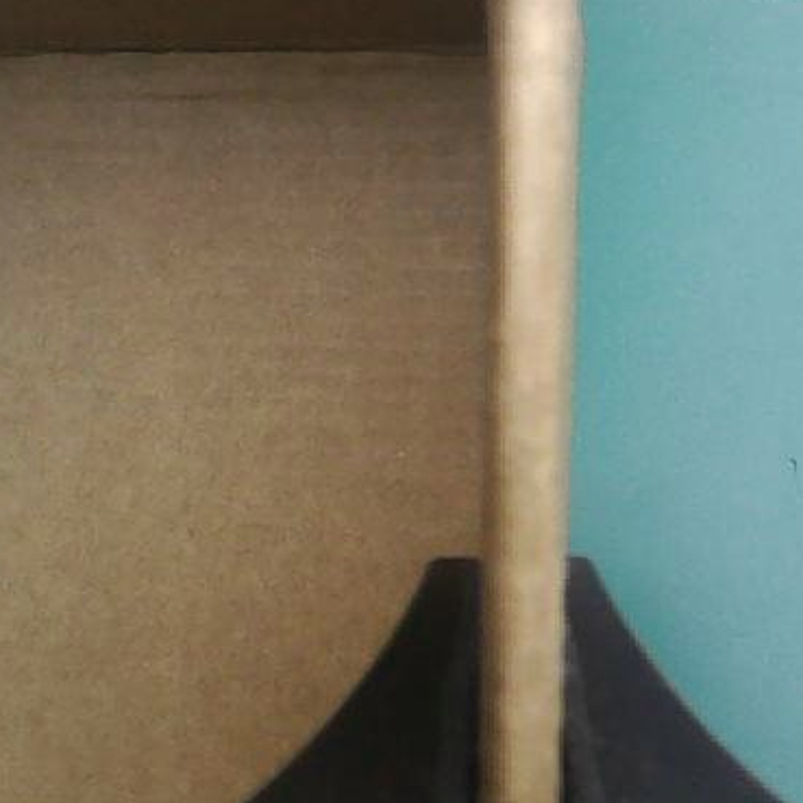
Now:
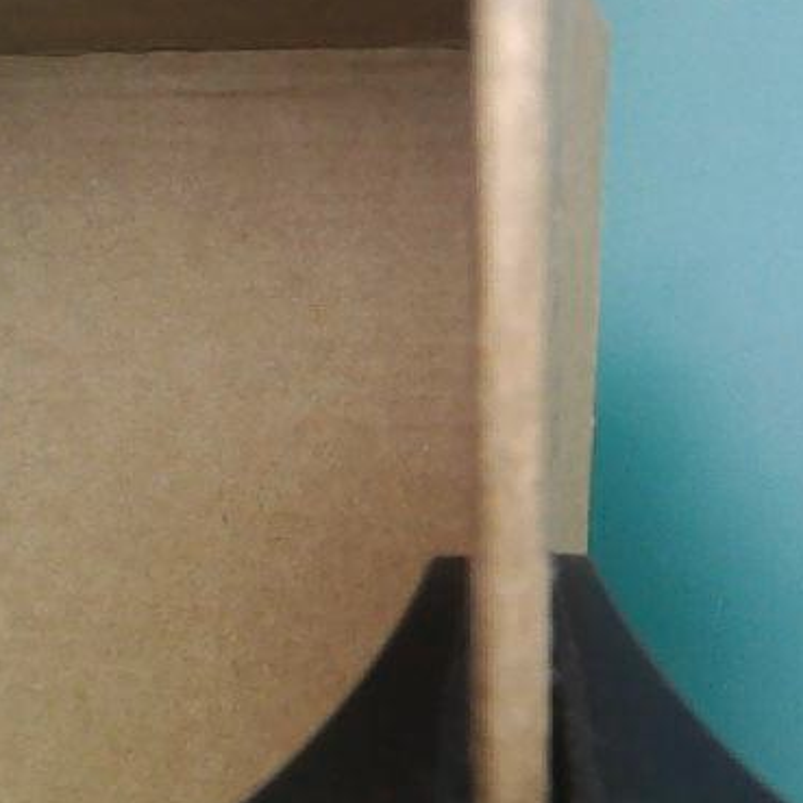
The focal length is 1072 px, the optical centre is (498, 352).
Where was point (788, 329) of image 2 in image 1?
[722, 553]
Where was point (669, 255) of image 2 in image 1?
[638, 475]
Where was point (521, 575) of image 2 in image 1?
moved
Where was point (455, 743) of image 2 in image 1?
on the gripper
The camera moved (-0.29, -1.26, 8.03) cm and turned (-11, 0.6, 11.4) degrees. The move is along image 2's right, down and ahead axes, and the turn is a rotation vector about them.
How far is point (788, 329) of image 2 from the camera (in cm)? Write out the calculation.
Same point in image 1: (722, 553)
Lens distortion: small
With the camera's turn undone = (722, 553) rotated by (11, -0.6, -11.4) degrees = (722, 300)
Disparity in x = 722 − 788 = -66 px
Pixels from centre = 722 − 498 = 224 px
Depth = (focal length × move right − pixels from centre × move ahead) / disparity = (1072 × (-0.29) − 224 × 8.03) / (-66) = (-310.88 − 1798.72) / (-66) = -2109.6 / (-66) = 32.0 cm
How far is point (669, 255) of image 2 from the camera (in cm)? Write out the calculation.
Same point in image 1: (638, 475)
Lens distortion: small
With the camera's turn undone = (638, 475) rotated by (11, -0.6, -11.4) degrees = (628, 241)
Disparity in x = 628 − 669 = -41 px
Pixels from centre = 628 − 498 = 130 px
Depth = (focal length × move right − pixels from centre × move ahead) / disparity = (1072 × (-0.29) − 130 × 8.03) / (-41) = (-310.88 − 1043.9) / (-41) = -1354.78 / (-41) = 33.0 cm
